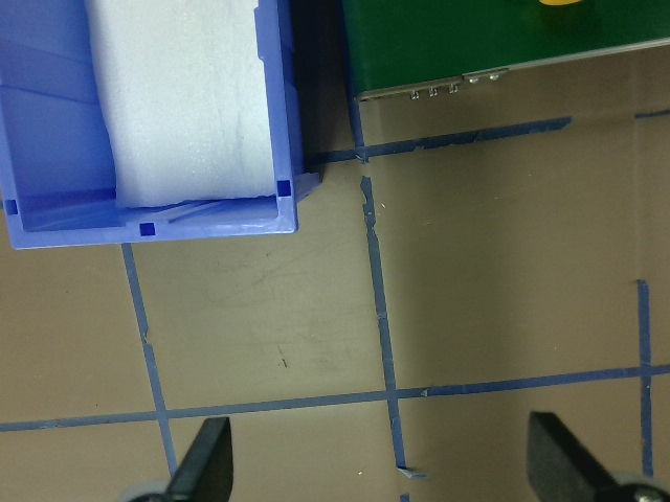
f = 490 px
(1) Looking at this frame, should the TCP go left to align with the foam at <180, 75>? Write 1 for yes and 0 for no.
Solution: 1
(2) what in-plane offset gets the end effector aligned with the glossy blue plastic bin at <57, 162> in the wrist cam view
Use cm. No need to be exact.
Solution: 22 left; 10 up
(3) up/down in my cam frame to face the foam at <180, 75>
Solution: up
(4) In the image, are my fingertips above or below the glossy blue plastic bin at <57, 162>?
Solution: below
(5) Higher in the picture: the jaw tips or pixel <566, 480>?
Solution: the jaw tips
